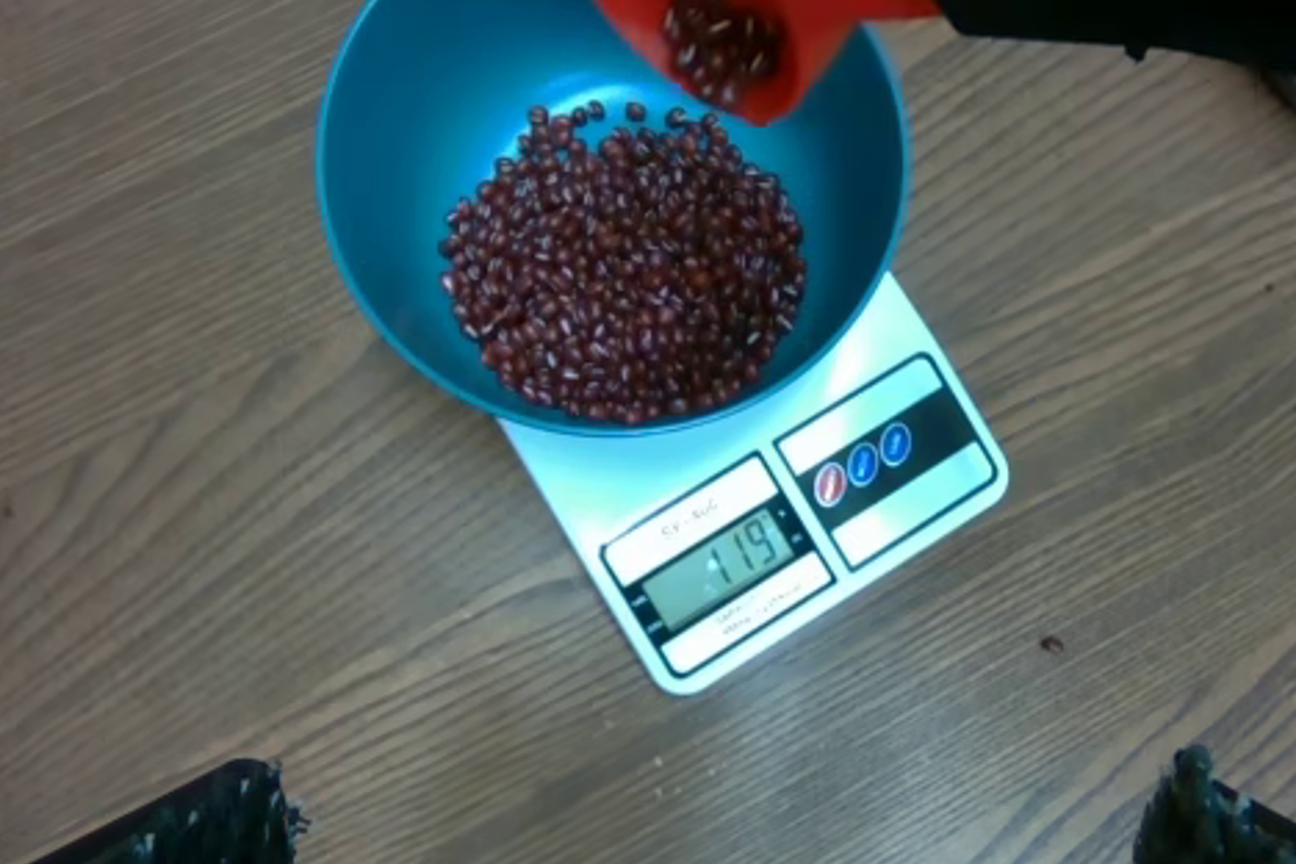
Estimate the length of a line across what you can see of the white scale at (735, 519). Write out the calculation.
Physical span ~ 15.0 cm
Opposite edges: (588, 566), (943, 357)
Span in pixels = sqrt((943 - 588)**2 + (566 - 357)**2) = 412 px
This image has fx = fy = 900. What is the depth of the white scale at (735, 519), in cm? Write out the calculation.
Distance from the camera = focal length * physical span / span in pixels = 900 * 15.0 / 412 = 32.8 cm
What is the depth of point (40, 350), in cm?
33.8
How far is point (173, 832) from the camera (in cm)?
7.7
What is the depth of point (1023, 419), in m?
0.354
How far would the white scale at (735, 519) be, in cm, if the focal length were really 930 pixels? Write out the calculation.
Distance from the camera = focal length * physical span / span in pixels = 930 * 15.0 / 412 = 33.9 cm
